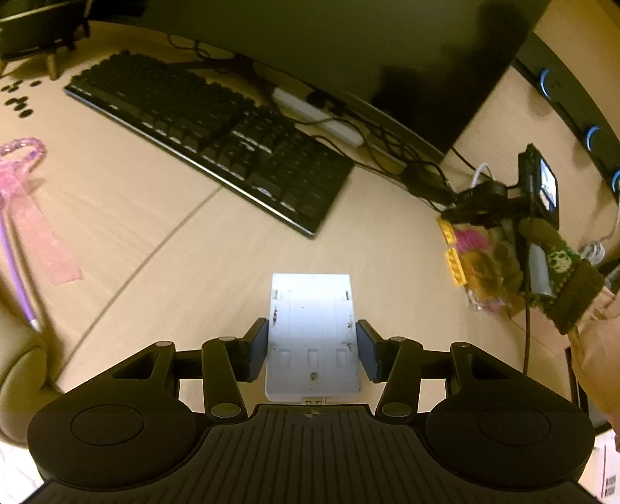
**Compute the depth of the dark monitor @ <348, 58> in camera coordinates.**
about 31.4 centimetres

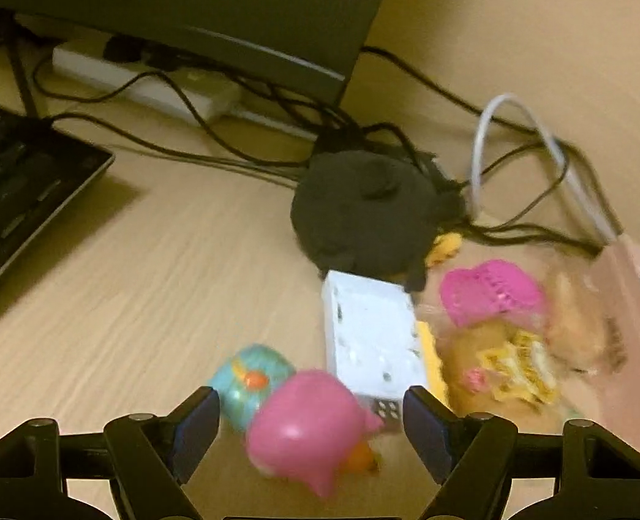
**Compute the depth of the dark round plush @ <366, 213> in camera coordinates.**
about 23.8 centimetres

